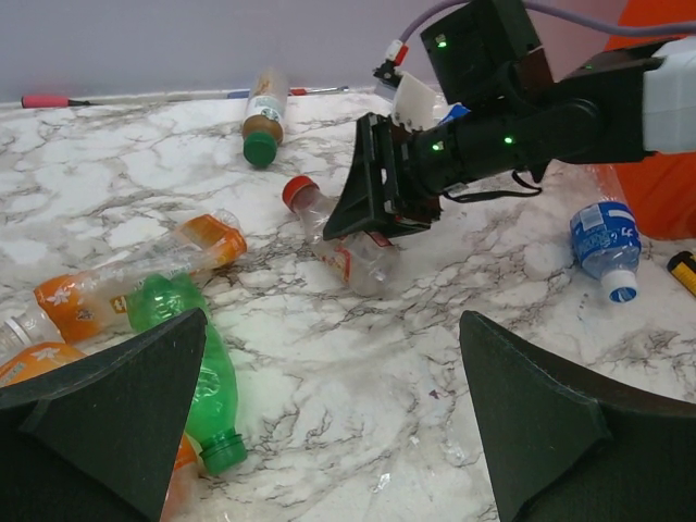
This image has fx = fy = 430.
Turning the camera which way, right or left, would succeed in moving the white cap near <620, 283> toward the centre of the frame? right
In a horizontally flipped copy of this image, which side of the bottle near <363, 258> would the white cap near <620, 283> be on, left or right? left
